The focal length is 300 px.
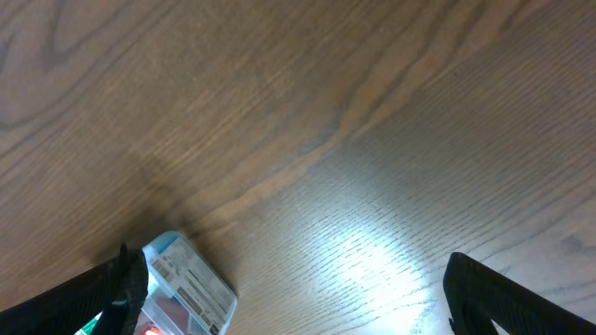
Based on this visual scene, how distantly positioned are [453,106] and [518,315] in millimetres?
219

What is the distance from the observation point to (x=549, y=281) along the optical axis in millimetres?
273

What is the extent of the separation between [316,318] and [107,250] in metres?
0.247

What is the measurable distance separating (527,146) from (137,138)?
35.7 centimetres

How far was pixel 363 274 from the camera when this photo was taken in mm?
300

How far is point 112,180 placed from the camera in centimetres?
32.0

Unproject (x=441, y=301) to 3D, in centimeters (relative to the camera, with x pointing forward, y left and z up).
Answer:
(29.4, -14.4, -13.3)

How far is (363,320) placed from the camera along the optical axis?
31.3 centimetres

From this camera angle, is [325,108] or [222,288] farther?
[222,288]

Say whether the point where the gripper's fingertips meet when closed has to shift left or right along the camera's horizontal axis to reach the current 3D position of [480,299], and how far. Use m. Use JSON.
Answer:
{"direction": "right", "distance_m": 0.049}

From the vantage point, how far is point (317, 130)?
273 millimetres

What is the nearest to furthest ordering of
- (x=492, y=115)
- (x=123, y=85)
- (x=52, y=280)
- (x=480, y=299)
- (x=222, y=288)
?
(x=480, y=299) → (x=492, y=115) → (x=123, y=85) → (x=222, y=288) → (x=52, y=280)

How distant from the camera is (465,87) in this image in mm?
246

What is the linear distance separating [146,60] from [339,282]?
0.286m

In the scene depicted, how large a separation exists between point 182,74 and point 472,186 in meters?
0.280

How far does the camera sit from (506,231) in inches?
10.57

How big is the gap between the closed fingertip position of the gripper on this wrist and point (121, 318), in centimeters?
5.0

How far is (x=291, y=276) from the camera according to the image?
1.030 feet

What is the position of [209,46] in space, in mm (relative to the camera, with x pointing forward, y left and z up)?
(270, 77, 107)

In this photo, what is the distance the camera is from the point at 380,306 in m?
0.306

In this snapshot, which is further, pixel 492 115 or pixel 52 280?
pixel 52 280

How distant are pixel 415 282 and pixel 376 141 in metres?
0.145

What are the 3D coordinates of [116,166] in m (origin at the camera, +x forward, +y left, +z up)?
(0.314, 0.187, 0.000)

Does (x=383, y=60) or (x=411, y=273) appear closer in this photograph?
(x=383, y=60)

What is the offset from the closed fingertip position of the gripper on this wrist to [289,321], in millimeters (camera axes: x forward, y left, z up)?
(233, 6, -135)

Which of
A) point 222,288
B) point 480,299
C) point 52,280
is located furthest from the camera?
point 52,280

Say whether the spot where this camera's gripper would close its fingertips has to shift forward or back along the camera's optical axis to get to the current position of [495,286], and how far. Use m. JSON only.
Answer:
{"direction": "back", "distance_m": 0.022}
